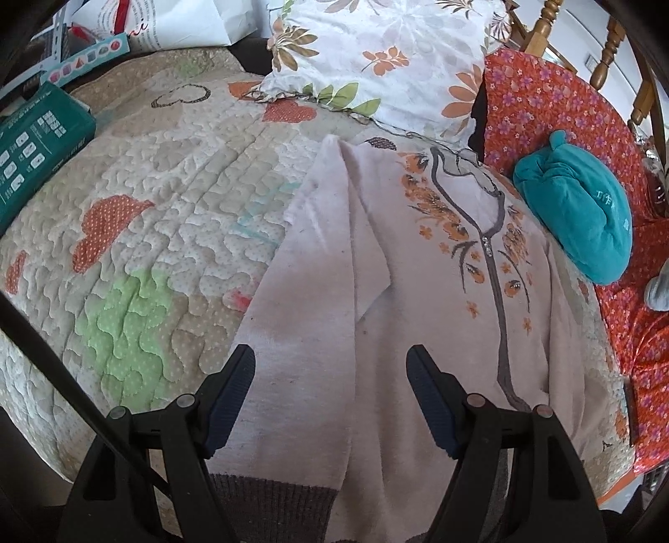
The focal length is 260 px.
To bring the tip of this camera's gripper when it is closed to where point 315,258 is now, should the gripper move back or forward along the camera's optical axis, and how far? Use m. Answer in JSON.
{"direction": "forward", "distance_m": 0.052}

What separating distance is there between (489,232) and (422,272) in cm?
16.4

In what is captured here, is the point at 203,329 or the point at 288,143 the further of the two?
the point at 288,143

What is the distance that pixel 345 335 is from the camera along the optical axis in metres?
0.163

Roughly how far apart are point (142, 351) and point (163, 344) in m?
0.017

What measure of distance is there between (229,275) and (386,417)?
0.151m

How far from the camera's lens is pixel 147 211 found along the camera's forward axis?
0.183m

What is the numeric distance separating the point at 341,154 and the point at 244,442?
0.961ft

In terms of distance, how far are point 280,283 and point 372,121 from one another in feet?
1.214

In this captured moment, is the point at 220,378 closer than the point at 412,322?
Yes

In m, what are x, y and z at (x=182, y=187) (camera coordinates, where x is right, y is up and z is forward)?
(-0.148, 0.092, 0.214)

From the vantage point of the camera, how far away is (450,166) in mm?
378

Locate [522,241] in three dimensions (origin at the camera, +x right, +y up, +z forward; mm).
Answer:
(309, 63, 328)

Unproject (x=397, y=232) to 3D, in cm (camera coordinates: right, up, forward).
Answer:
(6.7, 4.7, 24.8)

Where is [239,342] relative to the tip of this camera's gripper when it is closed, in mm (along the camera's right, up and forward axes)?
(-55, -3, 16)

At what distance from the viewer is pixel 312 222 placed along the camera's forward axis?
19.8cm

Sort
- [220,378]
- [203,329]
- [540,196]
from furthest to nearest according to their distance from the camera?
[540,196] > [203,329] > [220,378]

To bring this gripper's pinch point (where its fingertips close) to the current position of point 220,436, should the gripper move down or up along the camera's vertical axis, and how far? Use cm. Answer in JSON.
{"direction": "down", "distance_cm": 1.9}

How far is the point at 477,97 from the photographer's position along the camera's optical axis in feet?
1.230

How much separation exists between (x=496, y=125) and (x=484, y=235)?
364mm

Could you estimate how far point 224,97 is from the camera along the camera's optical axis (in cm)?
32.8

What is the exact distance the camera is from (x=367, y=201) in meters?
0.256

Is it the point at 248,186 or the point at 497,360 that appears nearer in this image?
the point at 497,360

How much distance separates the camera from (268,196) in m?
0.242

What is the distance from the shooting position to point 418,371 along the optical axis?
0.096 metres

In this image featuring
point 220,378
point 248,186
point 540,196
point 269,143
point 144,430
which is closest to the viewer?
point 144,430

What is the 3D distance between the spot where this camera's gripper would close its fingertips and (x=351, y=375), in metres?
0.036
